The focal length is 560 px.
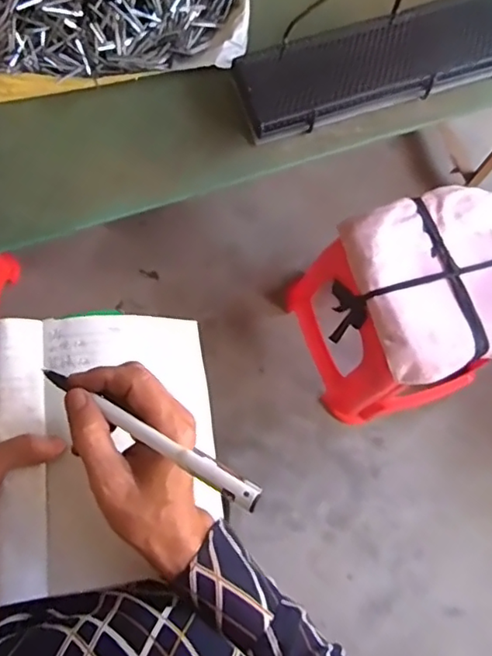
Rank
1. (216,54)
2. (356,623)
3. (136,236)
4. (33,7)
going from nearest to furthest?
(33,7) < (216,54) < (356,623) < (136,236)

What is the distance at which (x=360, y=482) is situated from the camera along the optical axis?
1.437 meters

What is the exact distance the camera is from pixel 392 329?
1.019 meters

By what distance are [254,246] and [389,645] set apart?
3.300 ft

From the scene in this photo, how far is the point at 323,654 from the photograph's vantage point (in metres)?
0.391

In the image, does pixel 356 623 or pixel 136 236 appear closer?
pixel 356 623

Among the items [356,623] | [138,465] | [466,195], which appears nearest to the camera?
[138,465]

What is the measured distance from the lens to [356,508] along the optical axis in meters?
1.426

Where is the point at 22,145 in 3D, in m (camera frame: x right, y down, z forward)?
(-0.399, -0.326, 0.957)

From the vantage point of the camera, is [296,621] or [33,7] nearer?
[296,621]

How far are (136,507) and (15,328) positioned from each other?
7.44 inches

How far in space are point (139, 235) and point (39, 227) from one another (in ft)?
1.963

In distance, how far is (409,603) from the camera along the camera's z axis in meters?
1.395

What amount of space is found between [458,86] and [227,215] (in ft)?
2.403

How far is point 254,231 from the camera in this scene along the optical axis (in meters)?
1.589

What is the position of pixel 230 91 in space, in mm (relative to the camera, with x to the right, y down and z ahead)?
(-28, -420, 958)

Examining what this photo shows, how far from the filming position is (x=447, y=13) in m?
1.003

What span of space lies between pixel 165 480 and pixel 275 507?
1109mm

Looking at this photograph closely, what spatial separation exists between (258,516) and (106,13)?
1117mm

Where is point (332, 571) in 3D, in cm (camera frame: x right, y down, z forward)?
(19.7, 55.8, 139.9)

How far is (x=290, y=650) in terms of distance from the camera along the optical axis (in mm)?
376

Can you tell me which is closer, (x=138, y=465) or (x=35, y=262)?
(x=138, y=465)

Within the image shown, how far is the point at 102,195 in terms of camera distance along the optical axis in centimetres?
94.6
